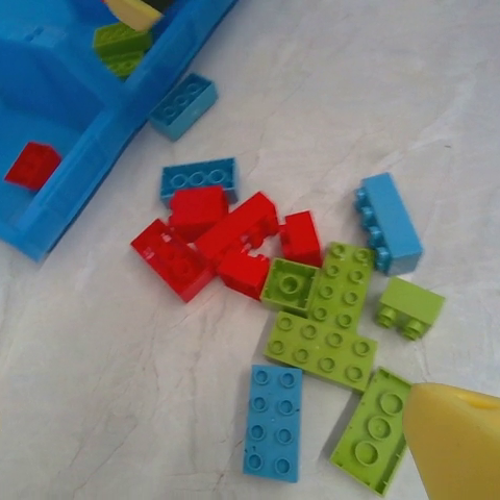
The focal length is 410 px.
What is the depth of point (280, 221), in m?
0.322
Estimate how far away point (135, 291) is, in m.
0.330
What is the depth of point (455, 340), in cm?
25.2
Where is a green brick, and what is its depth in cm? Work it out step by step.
Location: (370, 450)
Endpoints: (356, 477), (406, 381)
Apparent size = sqrt((406 - 356)**2 + (477 - 381)**2) = 108 px
Physical size ~ 6.2 cm
Depth = focal length * physical size / apparent size = 410 * 6.2 / 108 = 23.5 cm
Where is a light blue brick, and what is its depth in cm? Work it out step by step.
Location: (194, 96)
Endpoints: (159, 130), (209, 80)
Apparent size = sqrt((209 - 159)**2 + (130 - 80)**2) = 71 px
Physical size ~ 6.9 cm
Depth = focal length * physical size / apparent size = 410 * 6.9 / 71 = 39.8 cm
